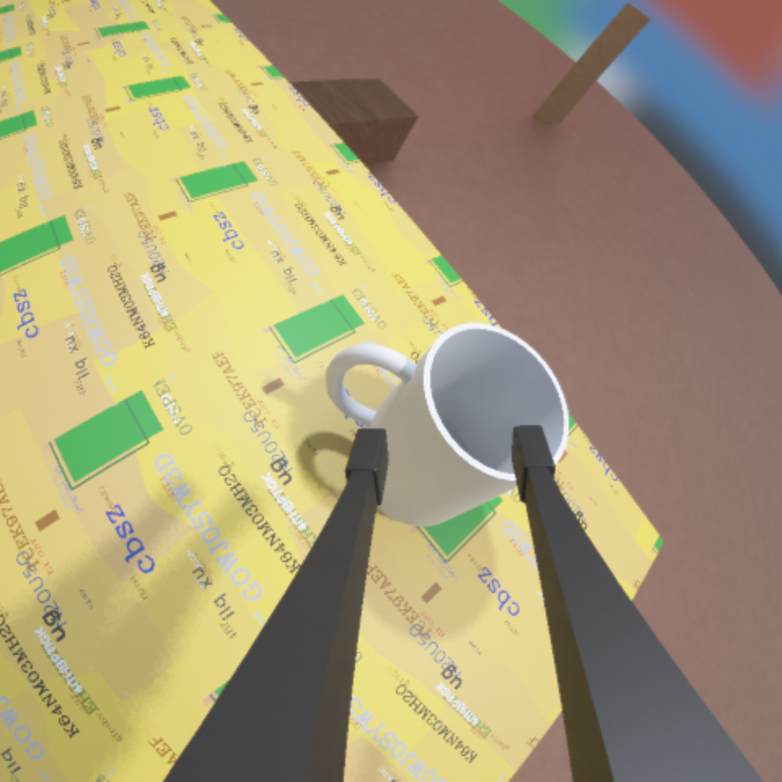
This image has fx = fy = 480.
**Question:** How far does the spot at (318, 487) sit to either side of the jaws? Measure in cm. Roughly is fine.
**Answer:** 8 left

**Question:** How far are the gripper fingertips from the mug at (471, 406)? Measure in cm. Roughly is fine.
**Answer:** 15

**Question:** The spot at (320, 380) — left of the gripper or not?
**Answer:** yep

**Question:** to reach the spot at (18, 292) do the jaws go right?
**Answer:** nope

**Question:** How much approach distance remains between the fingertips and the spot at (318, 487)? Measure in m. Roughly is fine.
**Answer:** 0.09

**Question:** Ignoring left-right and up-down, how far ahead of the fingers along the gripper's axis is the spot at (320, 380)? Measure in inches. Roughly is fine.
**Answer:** 6

